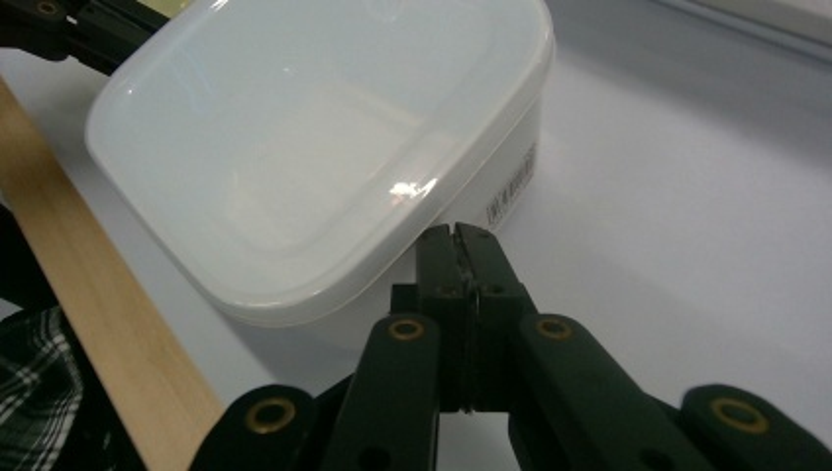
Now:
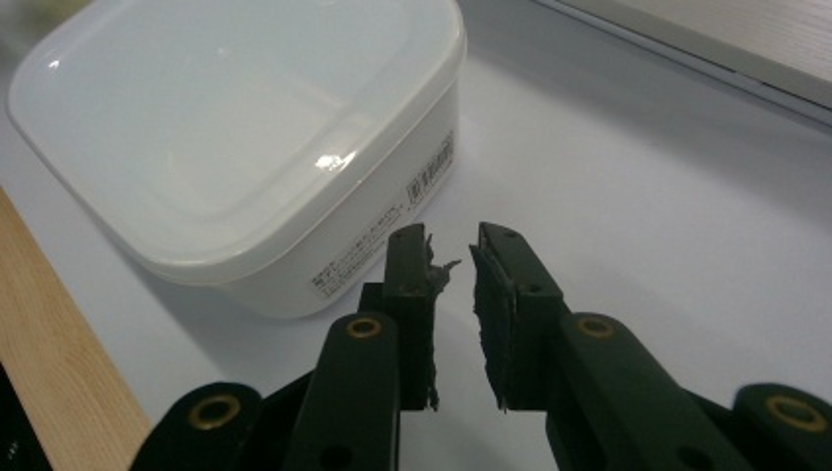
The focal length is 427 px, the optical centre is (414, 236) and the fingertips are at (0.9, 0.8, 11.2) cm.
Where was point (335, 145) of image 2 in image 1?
[414, 168]
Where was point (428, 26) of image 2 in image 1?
[518, 31]
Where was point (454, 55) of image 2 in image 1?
[542, 61]
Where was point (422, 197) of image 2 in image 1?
[501, 216]
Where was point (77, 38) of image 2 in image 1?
[151, 63]
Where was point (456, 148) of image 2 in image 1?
[537, 159]
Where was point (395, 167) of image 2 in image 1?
[477, 189]
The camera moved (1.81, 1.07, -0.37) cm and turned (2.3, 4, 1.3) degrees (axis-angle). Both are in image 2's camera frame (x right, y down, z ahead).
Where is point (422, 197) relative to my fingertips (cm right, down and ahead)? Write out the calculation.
Match in image 1: (501, 216)
Lens distortion: small
With the camera's turn undone = (501, 216) rotated by (-2.3, -4, -1.3) degrees = (470, 232)
Disparity in x = 470 - 422 = 48 px
Pixels from centre = 470 - 414 = 56 px
Depth = (focal length × move right - pixels from centre × move ahead) / disparity = (427 × 1.81 - 56 × (-0.37)) / 48 = (772.87 - (-20.72)) / 48 = 793.59 / 48 = 16.5 cm
Right of the camera = (x - centre x) × depth / focal length = (422 - 414) × 16.5 / 427 = 0.3 cm
Down from the camera = (y - centre y) × depth / focal length = (197 - 236) × 16.5 / 427 = -1.5 cm
From the fingertips = (right, down, depth) - fingertips = (0.3, -1.5, 16.5) - (0.9, 0.8, 11.2) = (-0.6, -2.3, 5.3) cm
Is that point where the fingertips would close? no
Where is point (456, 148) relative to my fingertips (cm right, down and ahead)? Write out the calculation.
Match in image 1: (537, 159)
Lens distortion: small
With the camera's turn undone = (537, 159) rotated by (-2.3, -4, -1.3) degrees = (503, 175)
Disparity in x = 503 - 456 = 47 px
Pixels from centre = 503 - 414 = 89 px
Depth = (focal length × move right - pixels from centre × move ahead) / disparity = (427 × 1.81 - 89 × (-0.37)) / 47 = (772.87 - (-32.93)) / 47 = 805.8 / 47 = 17.1 cm
Right of the camera = (x - centre x) × depth / focal length = (456 - 414) × 17.1 / 427 = 1.7 cm
Down from the camera = (y - centre y) × depth / focal length = (148 - 236) × 17.1 / 427 = -3.5 cm
From the fingertips = (right, down, depth) - fingertips = (1.7, -3.5, 17.1) - (0.9, 0.8, 11.2) = (0.8, -4.3, 5.9) cm
Is that point where the fingertips would close? no
